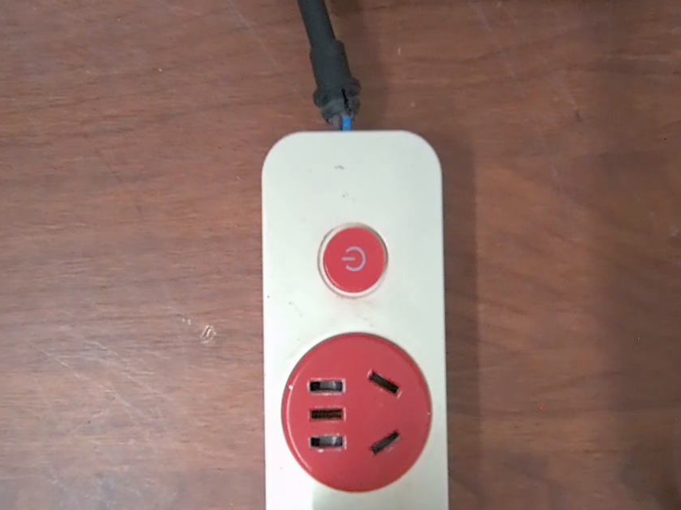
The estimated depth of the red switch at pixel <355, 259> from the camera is 136 millimetres.
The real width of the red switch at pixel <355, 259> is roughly 16 millimetres.
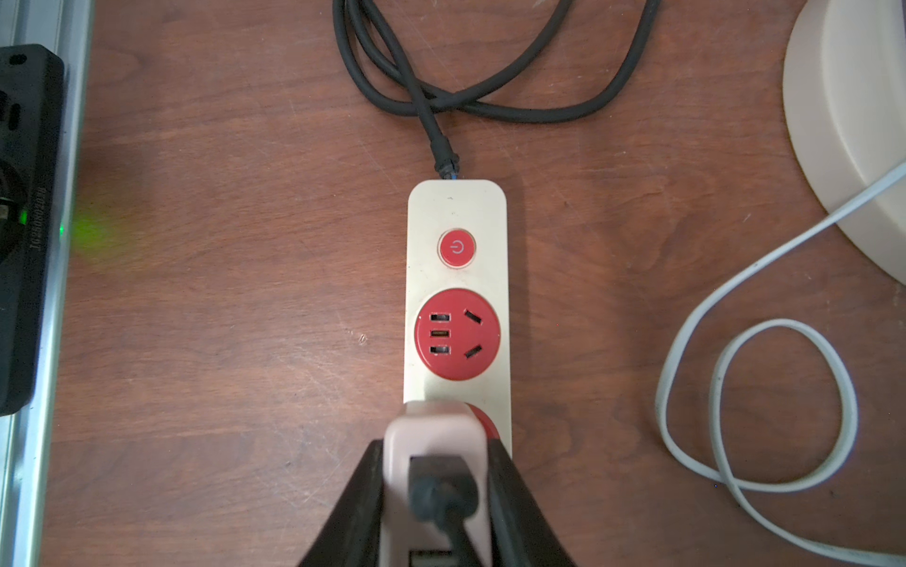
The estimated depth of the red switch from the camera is 145 millimetres.
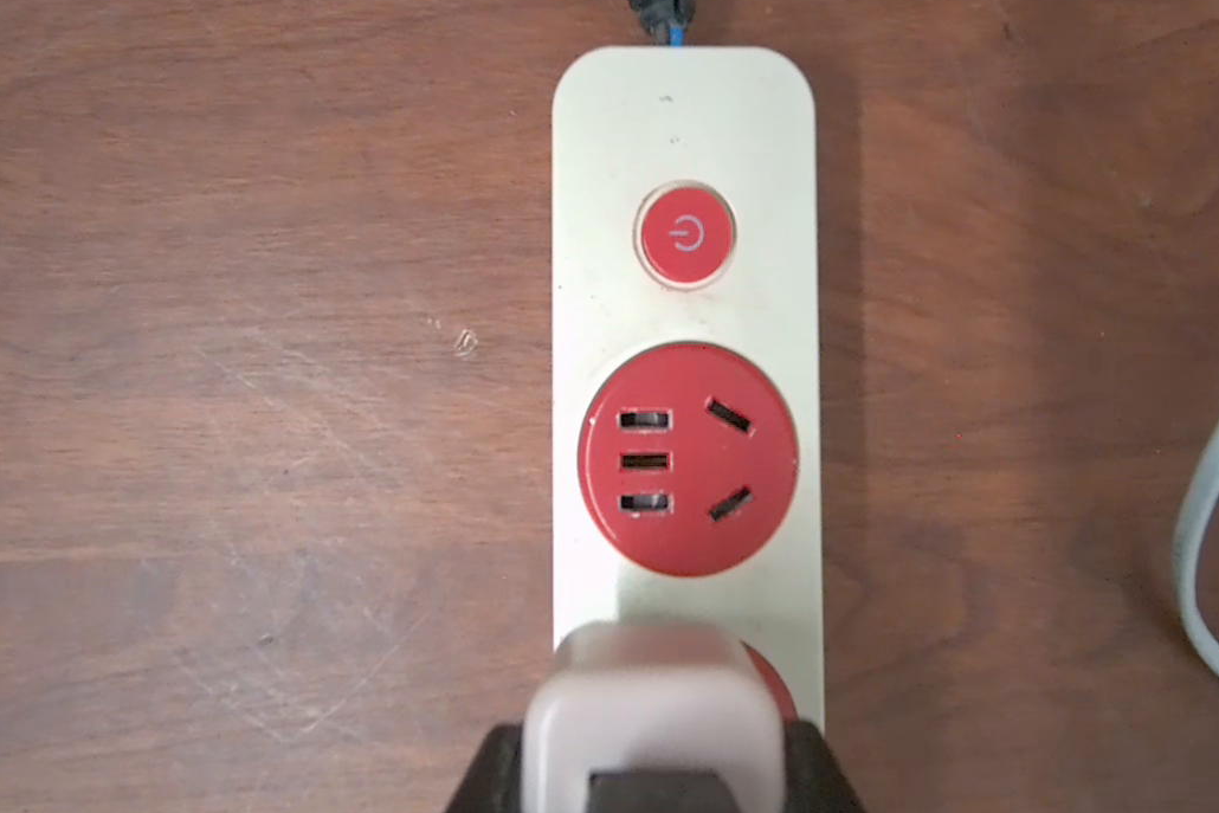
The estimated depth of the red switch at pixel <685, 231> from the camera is 136 millimetres.
